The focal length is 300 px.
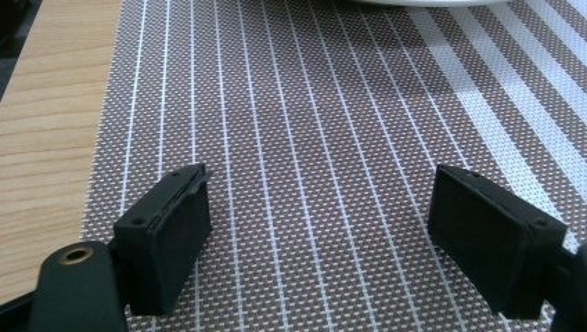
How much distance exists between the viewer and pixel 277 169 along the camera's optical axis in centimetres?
11.5

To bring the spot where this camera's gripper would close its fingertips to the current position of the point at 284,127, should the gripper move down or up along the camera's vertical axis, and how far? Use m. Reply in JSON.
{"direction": "up", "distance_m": 0.022}

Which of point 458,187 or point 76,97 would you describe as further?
point 76,97

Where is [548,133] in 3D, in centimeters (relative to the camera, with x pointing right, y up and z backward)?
(10.5, 1.3, -12.2)

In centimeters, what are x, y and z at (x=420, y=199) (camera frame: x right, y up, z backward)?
(4.6, -1.3, -10.8)

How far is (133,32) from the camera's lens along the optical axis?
15.4cm

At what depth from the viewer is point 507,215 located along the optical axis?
63mm

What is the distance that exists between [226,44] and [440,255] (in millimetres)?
132

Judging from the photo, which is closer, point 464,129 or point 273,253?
point 273,253

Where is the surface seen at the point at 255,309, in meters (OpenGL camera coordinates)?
(-0.011, -0.044, -0.091)

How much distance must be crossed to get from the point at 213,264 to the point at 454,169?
7.9 cm

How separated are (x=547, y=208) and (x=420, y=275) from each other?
5.5 centimetres

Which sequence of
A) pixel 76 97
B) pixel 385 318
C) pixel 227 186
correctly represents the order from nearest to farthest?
1. pixel 385 318
2. pixel 227 186
3. pixel 76 97

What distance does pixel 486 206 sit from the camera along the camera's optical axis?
68 millimetres

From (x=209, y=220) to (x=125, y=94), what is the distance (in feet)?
0.247

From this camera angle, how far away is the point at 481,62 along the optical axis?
142 mm

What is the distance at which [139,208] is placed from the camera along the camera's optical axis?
0.067m

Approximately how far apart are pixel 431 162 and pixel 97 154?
13.1 centimetres

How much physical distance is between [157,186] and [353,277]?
0.213 feet

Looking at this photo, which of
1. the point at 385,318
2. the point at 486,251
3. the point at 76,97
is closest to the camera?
the point at 486,251

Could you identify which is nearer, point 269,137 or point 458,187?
point 458,187

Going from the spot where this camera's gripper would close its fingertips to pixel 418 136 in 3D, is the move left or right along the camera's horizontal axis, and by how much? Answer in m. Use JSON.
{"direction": "right", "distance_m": 0.041}

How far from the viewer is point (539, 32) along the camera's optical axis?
0.152m

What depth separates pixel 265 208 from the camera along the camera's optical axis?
0.351 ft

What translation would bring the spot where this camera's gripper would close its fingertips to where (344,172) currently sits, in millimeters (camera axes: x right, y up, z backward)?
(9, 4, -2)

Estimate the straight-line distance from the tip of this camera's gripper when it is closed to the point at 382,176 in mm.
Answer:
24

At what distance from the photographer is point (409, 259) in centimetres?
9.8
